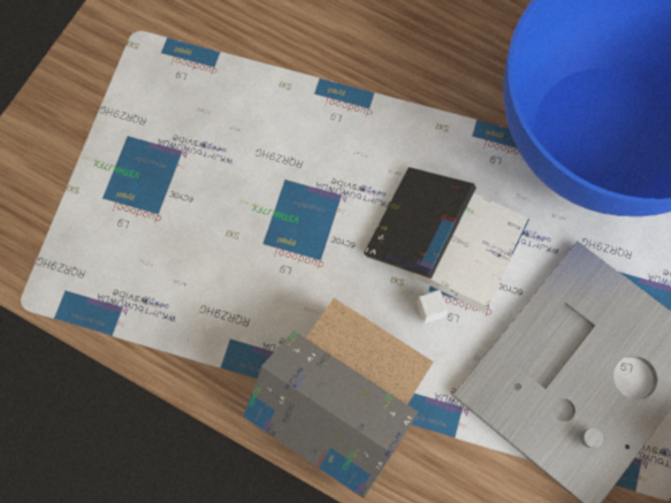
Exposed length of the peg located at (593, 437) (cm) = 1.4
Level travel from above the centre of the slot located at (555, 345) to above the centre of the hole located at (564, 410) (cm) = 5.6
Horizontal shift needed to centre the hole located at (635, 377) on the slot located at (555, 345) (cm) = 7.4
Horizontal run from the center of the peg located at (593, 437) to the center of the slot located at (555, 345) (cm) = 8.4
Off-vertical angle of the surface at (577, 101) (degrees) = 90
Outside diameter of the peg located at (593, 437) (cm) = 1.6
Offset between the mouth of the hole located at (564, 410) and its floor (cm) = 0.7
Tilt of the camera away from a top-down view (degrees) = 16
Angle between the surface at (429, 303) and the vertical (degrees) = 89
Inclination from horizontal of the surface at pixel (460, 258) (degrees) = 0
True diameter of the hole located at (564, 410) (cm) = 2.0
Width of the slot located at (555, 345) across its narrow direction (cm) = 3.3
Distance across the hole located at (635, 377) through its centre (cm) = 3.8
